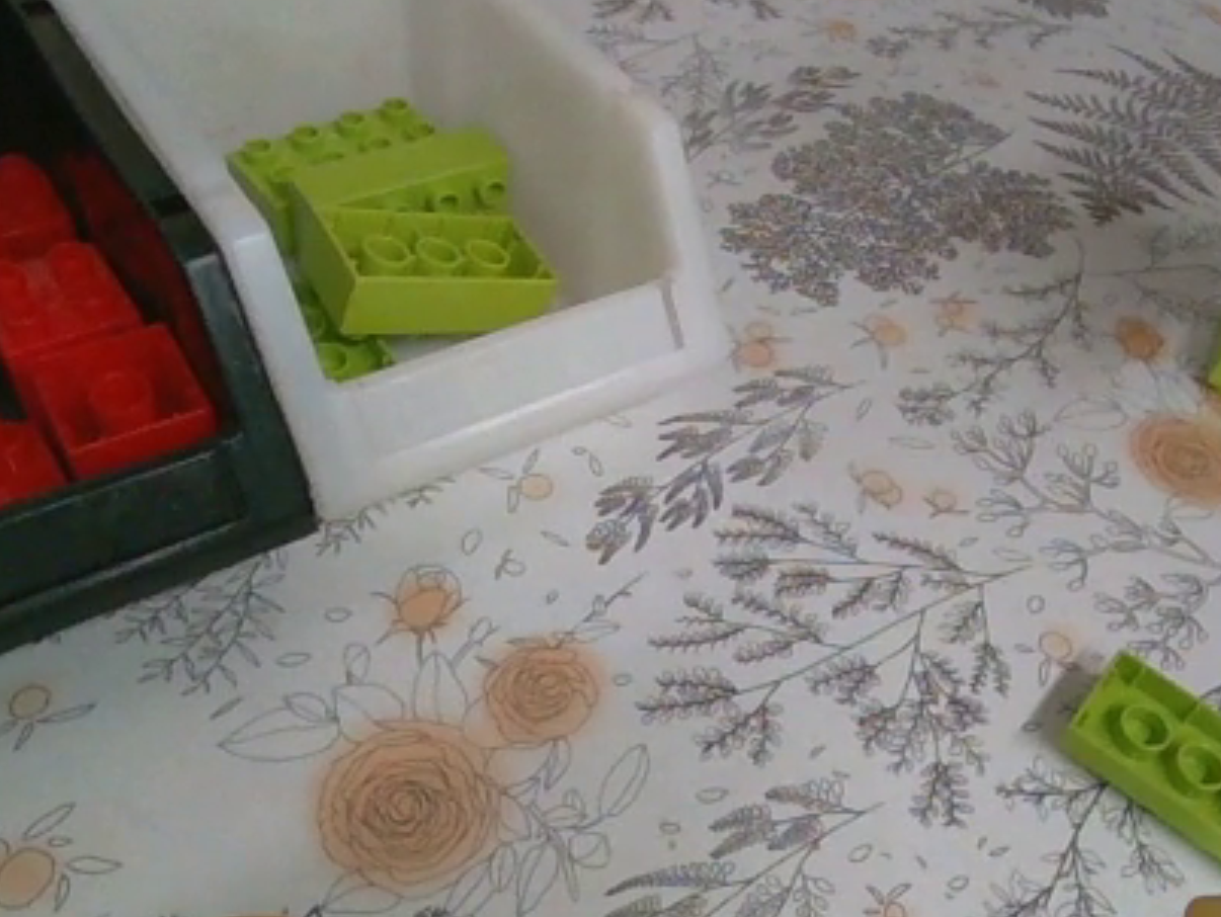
In this picture, how far from the camera is the lime green brick near (393, 274)? Tell me briefly.
=> That's 32.0 centimeters.
In this picture, how far from the camera is the lime green lego near (1143, 733)? Tell me briefly.
=> That's 30.0 centimeters.
In this picture, how far from the camera is the white bin near (265, 16)? Tell me briefly.
=> That's 35.7 centimeters.
